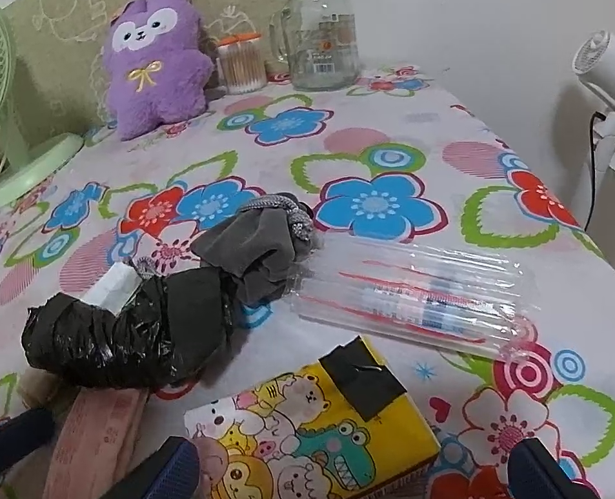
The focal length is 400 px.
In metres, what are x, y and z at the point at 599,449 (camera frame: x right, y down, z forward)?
(0.111, 0.071, 0.107)

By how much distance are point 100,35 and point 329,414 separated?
639 mm

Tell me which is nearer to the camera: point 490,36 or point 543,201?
point 543,201

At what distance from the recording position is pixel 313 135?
34.4cm

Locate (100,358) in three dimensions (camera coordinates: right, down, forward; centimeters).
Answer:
(-8.9, 4.2, 14.8)

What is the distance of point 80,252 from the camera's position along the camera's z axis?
0.276 meters

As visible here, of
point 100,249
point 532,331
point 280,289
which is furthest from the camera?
point 100,249

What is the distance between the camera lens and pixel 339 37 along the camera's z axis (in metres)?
0.415

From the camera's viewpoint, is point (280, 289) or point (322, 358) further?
point (280, 289)

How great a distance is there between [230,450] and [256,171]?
231 millimetres

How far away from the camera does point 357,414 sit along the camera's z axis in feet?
0.382

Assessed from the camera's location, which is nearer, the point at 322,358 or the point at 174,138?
the point at 322,358

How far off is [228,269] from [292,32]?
0.361 m

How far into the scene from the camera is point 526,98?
0.594m

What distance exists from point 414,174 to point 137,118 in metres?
0.353

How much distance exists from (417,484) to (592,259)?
6.40 inches

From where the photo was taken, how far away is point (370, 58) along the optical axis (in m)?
0.559

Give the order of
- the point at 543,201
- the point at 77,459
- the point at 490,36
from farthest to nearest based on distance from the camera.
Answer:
1. the point at 490,36
2. the point at 543,201
3. the point at 77,459

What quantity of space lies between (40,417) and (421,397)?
17.8 centimetres

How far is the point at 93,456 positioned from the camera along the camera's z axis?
0.133 m

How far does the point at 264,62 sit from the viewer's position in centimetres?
49.9

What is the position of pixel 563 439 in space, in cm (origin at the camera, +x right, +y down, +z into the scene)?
(9.7, 6.8, 11.4)

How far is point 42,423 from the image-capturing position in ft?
0.489
